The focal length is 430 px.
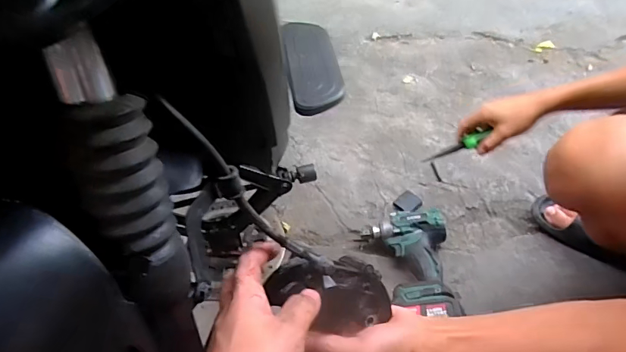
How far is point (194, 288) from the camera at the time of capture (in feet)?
0.984

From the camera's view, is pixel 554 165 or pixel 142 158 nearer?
pixel 142 158

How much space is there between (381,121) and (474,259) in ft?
1.275

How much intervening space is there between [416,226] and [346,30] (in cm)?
73.0

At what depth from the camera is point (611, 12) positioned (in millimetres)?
1298

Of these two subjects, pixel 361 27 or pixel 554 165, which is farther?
pixel 361 27

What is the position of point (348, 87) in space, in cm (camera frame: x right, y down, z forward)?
(9.0, -22.1, 107.8)

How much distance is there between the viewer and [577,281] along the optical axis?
703 millimetres

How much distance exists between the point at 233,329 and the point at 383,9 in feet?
4.085

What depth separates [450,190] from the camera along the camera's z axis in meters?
0.859

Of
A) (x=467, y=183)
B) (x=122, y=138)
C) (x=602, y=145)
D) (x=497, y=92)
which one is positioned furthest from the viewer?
(x=497, y=92)

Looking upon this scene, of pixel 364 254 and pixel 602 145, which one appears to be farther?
pixel 364 254

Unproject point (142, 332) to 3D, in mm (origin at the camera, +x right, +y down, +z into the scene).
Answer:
(-95, 88, 241)

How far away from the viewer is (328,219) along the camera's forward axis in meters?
0.837

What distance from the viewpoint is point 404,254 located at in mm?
721

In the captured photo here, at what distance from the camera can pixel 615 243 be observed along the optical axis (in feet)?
1.550

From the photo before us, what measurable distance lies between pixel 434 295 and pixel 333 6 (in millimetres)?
1003

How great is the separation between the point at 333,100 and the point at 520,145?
0.598 metres

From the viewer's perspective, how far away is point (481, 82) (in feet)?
3.556

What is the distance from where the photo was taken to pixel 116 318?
230 millimetres

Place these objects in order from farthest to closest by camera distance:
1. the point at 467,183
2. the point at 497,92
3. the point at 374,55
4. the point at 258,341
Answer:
1. the point at 374,55
2. the point at 497,92
3. the point at 467,183
4. the point at 258,341

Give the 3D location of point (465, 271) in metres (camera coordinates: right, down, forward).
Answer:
(0.261, 0.164, 0.736)

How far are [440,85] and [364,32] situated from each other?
12.10 inches
